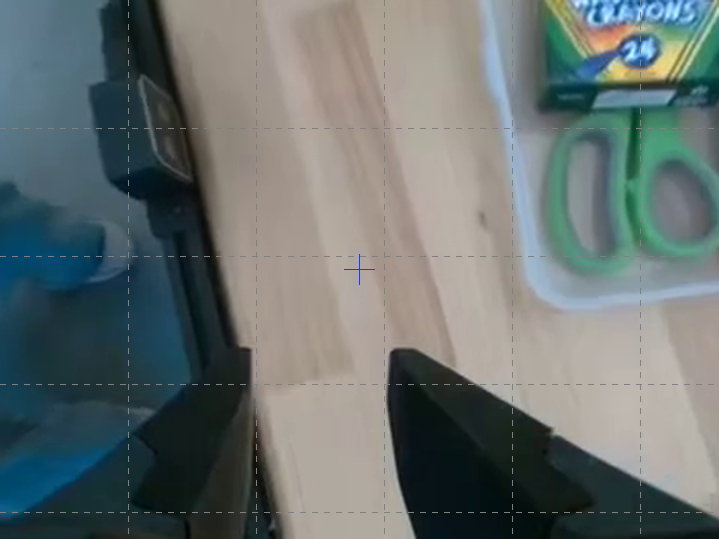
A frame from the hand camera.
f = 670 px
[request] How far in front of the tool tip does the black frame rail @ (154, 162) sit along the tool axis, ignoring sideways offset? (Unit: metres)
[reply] 0.185 metres
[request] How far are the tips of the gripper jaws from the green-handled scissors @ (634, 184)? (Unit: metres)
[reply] 0.246 metres
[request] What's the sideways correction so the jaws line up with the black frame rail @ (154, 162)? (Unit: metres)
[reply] left 0.061 metres
